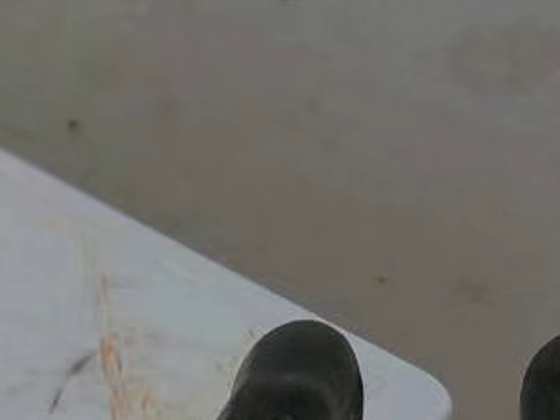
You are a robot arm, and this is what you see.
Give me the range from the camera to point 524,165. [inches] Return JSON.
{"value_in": 18.5}
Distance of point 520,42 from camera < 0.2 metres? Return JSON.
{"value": false}
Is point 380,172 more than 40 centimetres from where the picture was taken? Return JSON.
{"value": true}
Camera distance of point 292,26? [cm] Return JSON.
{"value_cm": 53.2}
